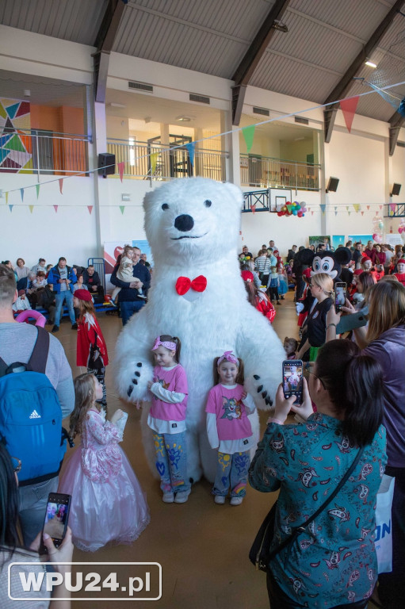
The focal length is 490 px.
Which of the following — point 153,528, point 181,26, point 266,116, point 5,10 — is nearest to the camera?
point 153,528

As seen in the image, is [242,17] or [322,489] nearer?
[322,489]

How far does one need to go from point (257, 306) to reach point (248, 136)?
344 centimetres

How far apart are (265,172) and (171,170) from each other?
4430mm

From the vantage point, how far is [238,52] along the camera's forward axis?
13.8 metres

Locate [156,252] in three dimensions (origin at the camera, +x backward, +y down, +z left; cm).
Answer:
(-318, -34, 30)

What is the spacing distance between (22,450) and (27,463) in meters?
0.06

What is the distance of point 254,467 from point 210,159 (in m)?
15.3

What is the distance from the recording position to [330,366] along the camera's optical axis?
4.63 feet

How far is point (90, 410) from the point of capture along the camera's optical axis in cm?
257

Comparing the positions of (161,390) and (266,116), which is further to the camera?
(266,116)

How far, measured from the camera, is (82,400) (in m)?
2.58

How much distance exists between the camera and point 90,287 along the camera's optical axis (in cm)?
1085

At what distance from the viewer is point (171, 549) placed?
8.35ft

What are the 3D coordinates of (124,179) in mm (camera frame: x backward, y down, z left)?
(-13023, -3319, 2086)

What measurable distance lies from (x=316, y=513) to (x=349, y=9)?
1621 centimetres

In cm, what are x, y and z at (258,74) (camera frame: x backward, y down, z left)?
(-1481, -694, -170)

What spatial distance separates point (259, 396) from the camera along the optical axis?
9.39ft

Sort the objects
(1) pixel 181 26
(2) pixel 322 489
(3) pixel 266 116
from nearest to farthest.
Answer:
1. (2) pixel 322 489
2. (1) pixel 181 26
3. (3) pixel 266 116

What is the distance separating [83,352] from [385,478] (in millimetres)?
2953

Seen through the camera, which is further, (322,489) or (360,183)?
(360,183)

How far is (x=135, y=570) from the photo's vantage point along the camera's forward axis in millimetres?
2408

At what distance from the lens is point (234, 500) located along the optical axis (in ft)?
9.57
